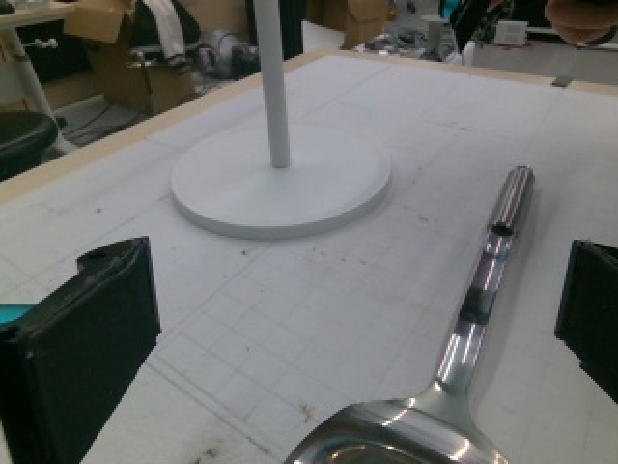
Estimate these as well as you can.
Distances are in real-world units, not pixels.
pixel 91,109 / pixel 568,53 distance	127 inches.
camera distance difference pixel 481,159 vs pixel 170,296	5 inches.
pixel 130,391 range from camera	9 inches.
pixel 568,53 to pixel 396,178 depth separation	101 inches.
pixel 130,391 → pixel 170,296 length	3 inches.
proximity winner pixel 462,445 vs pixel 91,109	Pixel 462,445.
